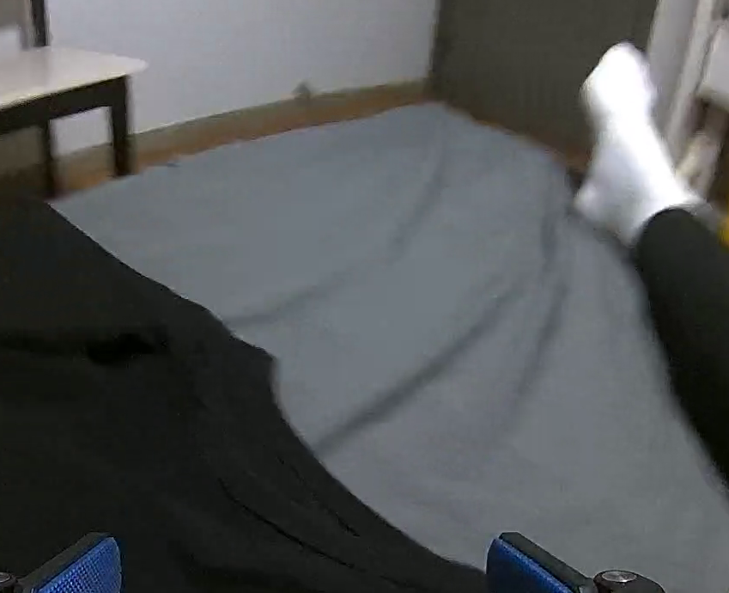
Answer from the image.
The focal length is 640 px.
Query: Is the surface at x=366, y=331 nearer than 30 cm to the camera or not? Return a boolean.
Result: False
